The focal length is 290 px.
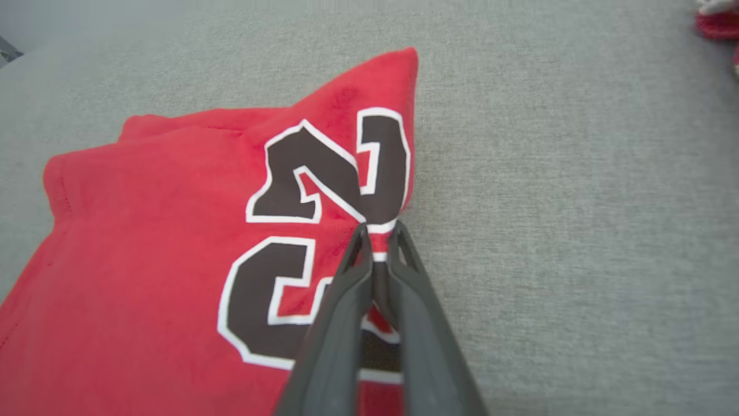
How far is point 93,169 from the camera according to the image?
151 millimetres

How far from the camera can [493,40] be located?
0.178 meters

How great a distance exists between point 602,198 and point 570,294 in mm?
47

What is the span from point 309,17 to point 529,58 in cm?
17.0

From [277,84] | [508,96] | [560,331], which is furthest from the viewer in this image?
[277,84]

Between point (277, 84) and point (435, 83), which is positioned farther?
point (277, 84)

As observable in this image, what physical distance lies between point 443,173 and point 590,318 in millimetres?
86

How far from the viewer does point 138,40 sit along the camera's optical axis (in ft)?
0.909

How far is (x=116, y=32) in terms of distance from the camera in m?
0.302

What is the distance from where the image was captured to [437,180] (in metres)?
0.143

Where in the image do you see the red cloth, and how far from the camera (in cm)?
(144,260), 13.5 cm

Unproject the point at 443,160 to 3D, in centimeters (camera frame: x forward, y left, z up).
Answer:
(14.6, -3.8, 2.3)

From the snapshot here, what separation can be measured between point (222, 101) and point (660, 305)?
0.856ft

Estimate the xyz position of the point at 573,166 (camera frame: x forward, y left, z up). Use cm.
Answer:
(13.4, -9.7, 1.8)

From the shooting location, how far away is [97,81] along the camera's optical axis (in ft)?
0.829

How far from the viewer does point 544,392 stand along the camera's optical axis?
0.104 meters

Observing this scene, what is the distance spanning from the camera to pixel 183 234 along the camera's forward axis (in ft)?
0.447

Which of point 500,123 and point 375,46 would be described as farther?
point 375,46
